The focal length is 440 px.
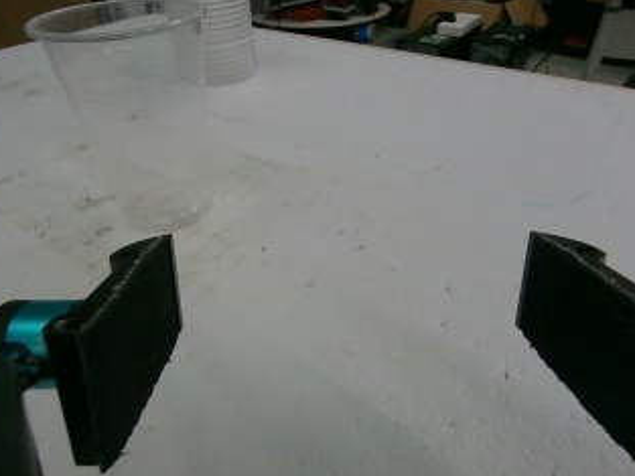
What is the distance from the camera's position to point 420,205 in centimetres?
22.9

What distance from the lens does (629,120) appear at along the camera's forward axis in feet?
0.996

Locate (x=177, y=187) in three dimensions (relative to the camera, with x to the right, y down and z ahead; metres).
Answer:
(-0.068, -0.024, 0.210)

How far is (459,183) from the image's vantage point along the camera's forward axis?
245mm

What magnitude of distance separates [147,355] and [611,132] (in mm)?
316

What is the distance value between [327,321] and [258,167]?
126 mm

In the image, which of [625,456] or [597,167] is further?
[597,167]

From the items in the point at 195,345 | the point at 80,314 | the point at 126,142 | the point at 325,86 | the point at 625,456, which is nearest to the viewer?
the point at 80,314

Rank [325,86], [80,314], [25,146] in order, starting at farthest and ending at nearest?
[325,86]
[25,146]
[80,314]

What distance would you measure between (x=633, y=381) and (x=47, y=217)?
0.819 feet

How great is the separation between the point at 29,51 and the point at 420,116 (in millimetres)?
446

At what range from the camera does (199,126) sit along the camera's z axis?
0.205 meters

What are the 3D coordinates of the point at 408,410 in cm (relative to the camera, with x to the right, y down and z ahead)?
(2.9, 5.5, 14.1)

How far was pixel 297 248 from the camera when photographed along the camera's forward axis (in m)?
0.204

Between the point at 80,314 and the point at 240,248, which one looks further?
the point at 240,248

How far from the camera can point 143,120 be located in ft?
0.604

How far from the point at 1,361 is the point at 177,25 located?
14.8 centimetres

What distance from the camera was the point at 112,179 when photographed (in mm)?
206

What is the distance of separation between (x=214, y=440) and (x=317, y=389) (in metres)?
0.036

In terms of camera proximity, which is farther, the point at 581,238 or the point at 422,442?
the point at 581,238

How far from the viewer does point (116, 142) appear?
0.623ft

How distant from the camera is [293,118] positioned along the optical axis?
12.49 inches

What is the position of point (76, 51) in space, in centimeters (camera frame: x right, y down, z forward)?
(-9.2, -7.1, 16.3)
